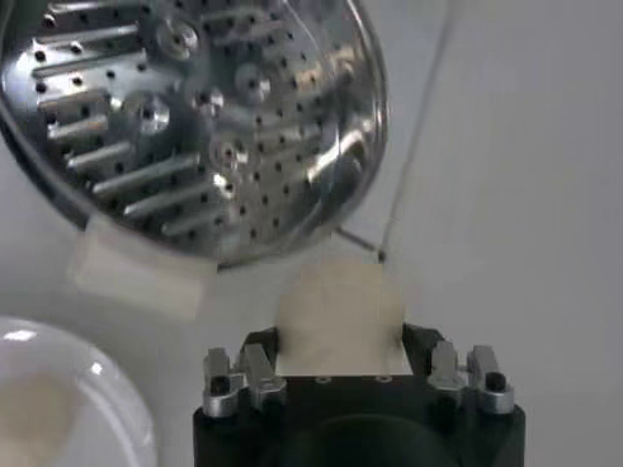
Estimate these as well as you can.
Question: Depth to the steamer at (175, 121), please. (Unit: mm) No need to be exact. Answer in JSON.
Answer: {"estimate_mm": 351}

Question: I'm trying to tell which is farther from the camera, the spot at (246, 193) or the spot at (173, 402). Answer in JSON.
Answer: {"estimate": "spot at (173, 402)"}

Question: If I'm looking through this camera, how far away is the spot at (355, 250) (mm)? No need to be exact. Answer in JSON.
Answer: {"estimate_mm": 602}

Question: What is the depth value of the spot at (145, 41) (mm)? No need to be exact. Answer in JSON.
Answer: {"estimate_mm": 348}

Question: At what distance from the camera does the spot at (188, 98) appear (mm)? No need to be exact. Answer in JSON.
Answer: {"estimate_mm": 360}

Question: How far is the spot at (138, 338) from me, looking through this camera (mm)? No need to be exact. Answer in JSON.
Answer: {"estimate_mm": 445}

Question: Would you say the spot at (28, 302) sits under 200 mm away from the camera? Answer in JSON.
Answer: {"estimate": false}

